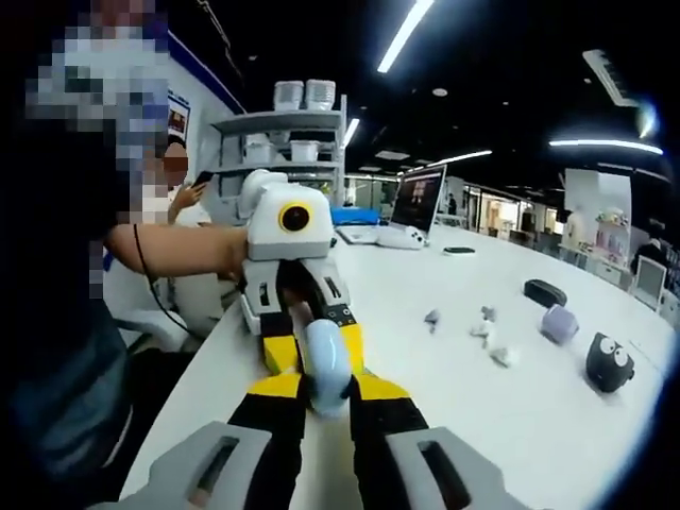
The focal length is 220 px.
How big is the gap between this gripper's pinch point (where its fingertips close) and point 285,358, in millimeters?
41

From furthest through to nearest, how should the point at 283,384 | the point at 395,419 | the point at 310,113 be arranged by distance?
the point at 310,113
the point at 283,384
the point at 395,419

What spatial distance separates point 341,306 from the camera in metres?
0.18

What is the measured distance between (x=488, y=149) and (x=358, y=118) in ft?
9.50

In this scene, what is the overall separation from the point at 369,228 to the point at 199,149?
2026 millimetres

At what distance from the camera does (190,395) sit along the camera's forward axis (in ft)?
0.37

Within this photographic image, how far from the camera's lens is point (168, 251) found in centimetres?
26.1

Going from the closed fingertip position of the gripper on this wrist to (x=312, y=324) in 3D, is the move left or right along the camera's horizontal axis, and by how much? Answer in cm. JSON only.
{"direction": "left", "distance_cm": 2.3}

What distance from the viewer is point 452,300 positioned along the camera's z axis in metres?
0.27

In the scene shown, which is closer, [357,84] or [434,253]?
[434,253]

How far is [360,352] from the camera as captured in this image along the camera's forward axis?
0.486 ft

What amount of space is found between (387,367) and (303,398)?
0.09m

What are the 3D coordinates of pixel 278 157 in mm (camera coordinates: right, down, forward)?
(-598, -1248, 2260)

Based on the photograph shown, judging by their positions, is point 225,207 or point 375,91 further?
point 375,91

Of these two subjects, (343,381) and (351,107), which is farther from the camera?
(351,107)

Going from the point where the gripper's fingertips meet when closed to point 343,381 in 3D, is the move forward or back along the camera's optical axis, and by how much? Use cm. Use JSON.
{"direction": "back", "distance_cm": 2.2}

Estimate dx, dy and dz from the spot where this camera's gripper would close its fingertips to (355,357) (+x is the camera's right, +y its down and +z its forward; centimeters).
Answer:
(0.5, 0.6, 1.6)

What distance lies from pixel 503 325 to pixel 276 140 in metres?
3.62

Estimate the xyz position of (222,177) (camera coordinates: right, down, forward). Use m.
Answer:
(-1.350, -1.118, 2.373)

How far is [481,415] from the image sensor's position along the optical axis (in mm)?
97

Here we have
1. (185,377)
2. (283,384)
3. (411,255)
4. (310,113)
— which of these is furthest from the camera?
(310,113)

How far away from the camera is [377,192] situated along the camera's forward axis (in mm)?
5611

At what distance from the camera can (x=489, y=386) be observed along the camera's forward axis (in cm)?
12.1

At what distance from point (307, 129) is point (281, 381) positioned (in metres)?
2.71

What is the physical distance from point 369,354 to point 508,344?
14.6 cm

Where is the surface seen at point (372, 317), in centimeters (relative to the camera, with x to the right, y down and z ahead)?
(4.3, 5.2, 23.4)

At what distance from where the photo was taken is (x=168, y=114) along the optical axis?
3.677 ft
